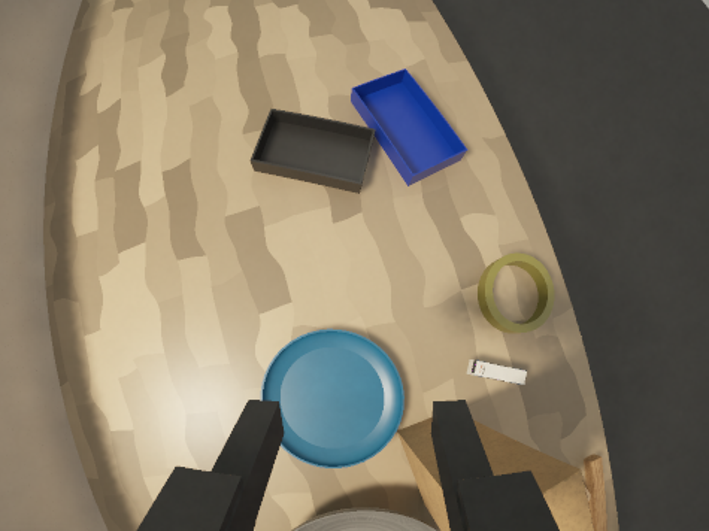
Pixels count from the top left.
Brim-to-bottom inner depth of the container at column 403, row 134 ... 2.8 centimeters
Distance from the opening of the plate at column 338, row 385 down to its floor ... 1.5 centimeters
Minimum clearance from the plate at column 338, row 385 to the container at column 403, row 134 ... 19.1 centimeters
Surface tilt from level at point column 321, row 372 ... 0 degrees
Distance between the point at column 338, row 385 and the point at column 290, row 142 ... 30.1 centimeters
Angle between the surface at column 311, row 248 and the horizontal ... 0 degrees
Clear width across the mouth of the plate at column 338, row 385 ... 15.0 centimeters
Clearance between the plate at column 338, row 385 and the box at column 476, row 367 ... 7.9 centimeters
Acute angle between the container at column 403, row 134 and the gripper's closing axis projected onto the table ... 60 degrees
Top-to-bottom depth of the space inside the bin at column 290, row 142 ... 2.5 centimeters
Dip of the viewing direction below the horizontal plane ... 78 degrees
